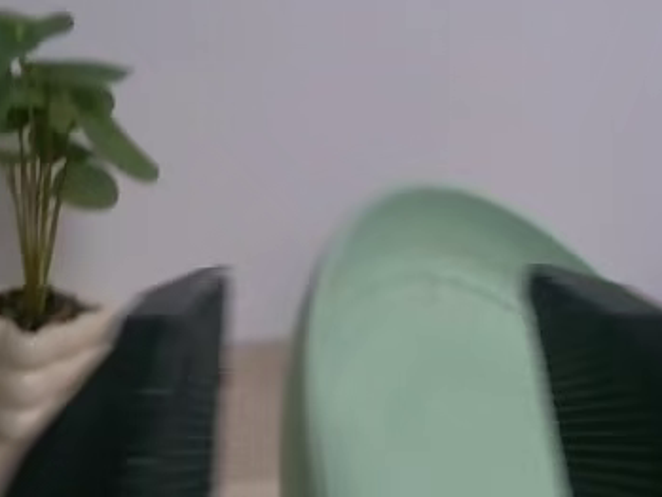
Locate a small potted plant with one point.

(27,213)

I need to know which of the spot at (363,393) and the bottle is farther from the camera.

Not found

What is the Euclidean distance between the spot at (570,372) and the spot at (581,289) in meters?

0.010 m

